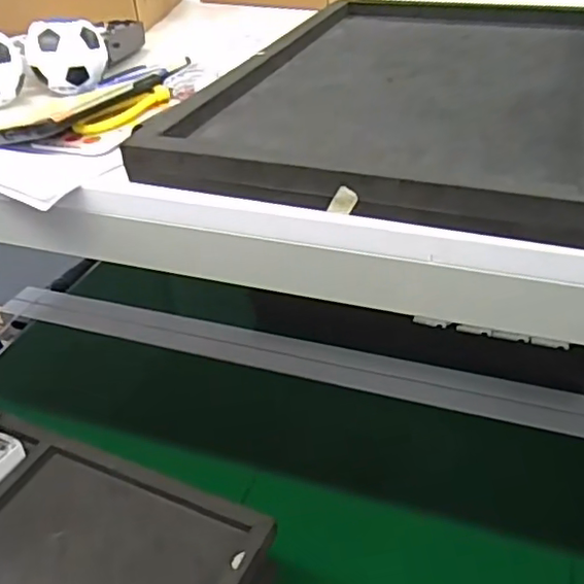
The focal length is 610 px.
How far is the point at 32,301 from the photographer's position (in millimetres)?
1199

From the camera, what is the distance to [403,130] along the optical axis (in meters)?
0.415

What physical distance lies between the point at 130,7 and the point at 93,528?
0.557m

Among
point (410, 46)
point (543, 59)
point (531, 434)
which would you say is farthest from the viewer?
point (531, 434)

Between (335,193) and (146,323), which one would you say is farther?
(146,323)

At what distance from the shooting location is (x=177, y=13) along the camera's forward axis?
0.812 m

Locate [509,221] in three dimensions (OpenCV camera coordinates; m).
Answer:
(0.114, -0.037, 0.314)

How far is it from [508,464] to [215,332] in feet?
1.742

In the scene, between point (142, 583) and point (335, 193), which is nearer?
point (335, 193)

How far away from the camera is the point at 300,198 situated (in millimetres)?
356

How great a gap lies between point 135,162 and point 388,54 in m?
0.288

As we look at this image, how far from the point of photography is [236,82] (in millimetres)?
489

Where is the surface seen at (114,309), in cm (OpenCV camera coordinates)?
(-33.3, 3.3, 116.3)

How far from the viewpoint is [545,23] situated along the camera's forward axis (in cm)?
60.9

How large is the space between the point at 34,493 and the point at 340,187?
495 mm

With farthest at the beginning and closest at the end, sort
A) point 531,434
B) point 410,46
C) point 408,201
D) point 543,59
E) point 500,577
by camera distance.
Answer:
1. point 531,434
2. point 500,577
3. point 410,46
4. point 543,59
5. point 408,201

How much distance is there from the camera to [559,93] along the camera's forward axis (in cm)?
44.5

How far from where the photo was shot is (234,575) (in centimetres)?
52.8

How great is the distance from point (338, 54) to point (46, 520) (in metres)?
0.533

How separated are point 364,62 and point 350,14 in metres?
0.174

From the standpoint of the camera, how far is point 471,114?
17.05 inches

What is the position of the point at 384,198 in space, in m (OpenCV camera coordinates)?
(0.051, -0.051, 0.332)

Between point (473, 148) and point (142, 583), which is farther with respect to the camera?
point (142, 583)
